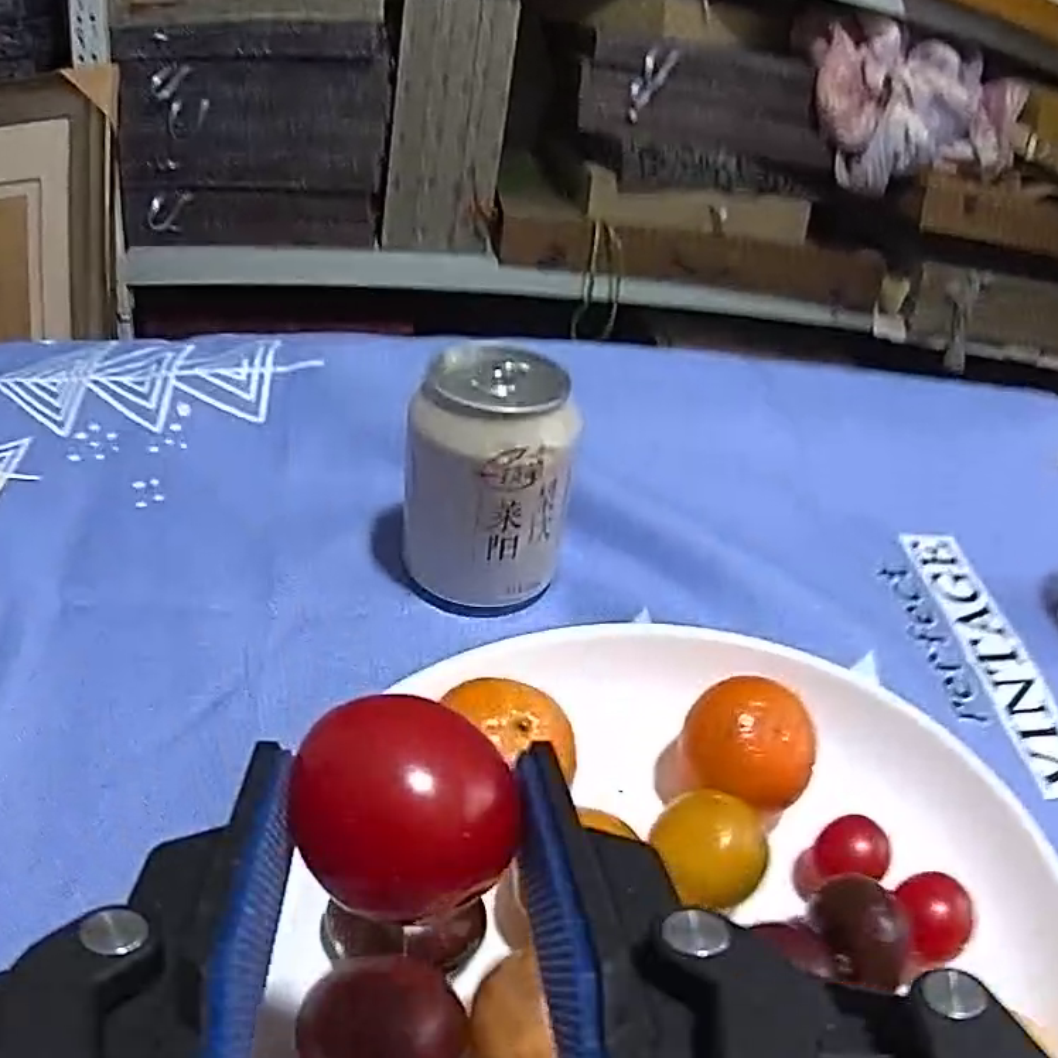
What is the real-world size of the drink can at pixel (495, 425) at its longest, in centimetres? About 10.3 cm, I think.
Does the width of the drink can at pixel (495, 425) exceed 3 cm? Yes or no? Yes
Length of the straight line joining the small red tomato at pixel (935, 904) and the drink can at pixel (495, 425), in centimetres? Around 21.5 cm.
